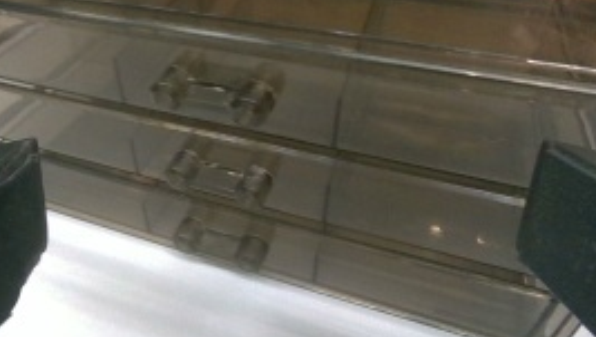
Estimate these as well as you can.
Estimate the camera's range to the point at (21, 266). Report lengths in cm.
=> Roughly 7.3 cm from the viewpoint.
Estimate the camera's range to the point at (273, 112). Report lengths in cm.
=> Roughly 14.2 cm from the viewpoint.
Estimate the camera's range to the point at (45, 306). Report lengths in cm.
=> Roughly 17.9 cm from the viewpoint.
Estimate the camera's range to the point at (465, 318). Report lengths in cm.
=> Roughly 17.8 cm from the viewpoint.
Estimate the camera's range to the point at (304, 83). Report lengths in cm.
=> Roughly 13.3 cm from the viewpoint.
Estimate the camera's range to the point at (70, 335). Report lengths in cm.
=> Roughly 17.2 cm from the viewpoint.
